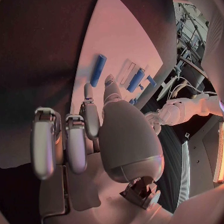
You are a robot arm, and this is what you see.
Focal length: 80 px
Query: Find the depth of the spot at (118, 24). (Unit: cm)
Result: 9.4 cm, roughly.
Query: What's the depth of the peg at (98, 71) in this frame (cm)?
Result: I'd say 12.2 cm.
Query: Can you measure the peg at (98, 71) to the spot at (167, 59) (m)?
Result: roughly 0.423 m
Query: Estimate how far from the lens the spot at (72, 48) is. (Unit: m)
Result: Estimated at 0.086 m.
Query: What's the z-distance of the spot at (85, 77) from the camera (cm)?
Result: Close to 13.3 cm.
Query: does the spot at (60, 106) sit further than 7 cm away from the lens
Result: Yes.
